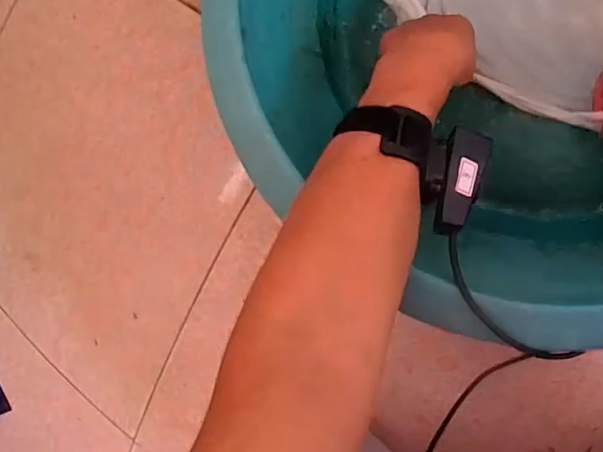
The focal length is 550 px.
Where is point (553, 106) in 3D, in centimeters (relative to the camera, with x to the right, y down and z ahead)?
(22.9, -11.4, 46.0)

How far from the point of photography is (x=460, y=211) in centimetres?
33.7

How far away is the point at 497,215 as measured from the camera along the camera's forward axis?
47.7cm

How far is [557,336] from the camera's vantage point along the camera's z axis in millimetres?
329

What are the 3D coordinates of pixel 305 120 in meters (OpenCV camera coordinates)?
(0.001, -0.082, 0.426)

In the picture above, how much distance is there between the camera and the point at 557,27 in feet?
1.480

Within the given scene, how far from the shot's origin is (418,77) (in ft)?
1.107

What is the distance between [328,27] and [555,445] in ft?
1.605

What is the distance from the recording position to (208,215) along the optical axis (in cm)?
60.5

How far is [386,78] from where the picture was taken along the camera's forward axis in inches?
13.86

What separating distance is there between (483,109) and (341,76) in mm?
138

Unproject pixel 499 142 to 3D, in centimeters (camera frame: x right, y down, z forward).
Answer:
(18.1, -7.8, 47.7)

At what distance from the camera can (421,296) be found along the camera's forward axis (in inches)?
13.93

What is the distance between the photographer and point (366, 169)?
30.9cm
